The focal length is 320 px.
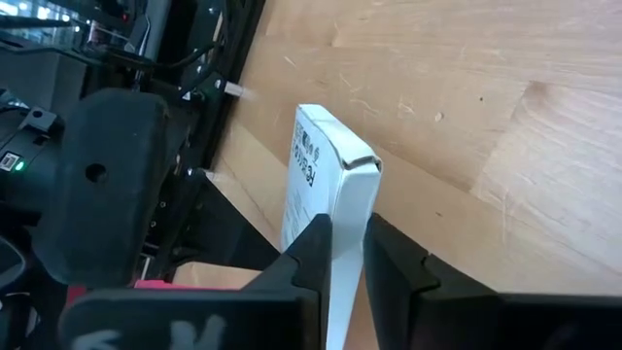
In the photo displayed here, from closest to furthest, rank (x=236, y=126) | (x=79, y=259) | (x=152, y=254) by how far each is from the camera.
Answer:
(x=79, y=259) < (x=152, y=254) < (x=236, y=126)

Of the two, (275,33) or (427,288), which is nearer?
(427,288)

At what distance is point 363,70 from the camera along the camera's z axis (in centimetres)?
19.2

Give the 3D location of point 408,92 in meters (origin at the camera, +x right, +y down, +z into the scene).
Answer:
(0.049, -0.044, 0.161)

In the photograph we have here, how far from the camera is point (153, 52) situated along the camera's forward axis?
611mm

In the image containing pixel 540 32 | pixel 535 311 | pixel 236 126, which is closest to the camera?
pixel 535 311

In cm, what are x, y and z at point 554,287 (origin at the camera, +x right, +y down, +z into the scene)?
(7.7, 3.5, 9.9)

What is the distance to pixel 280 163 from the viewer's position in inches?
10.02

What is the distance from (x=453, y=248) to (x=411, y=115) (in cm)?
6.8

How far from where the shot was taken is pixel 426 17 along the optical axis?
0.528 ft

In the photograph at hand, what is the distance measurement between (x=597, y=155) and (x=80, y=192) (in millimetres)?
157

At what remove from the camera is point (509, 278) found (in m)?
0.110

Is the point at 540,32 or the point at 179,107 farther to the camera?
the point at 179,107

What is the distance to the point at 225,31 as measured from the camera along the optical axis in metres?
0.359

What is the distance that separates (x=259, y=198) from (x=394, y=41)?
0.162 metres

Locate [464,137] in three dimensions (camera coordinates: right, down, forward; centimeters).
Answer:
(6.4, -1.7, 13.3)

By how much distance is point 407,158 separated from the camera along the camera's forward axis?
154mm

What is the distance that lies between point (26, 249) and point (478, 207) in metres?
0.188

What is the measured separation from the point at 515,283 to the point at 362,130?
4.26 inches

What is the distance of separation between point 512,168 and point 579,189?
0.83 inches

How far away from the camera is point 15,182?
0.134 metres

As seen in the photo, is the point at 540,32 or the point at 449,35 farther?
the point at 449,35

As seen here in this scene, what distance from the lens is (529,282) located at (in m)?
0.105
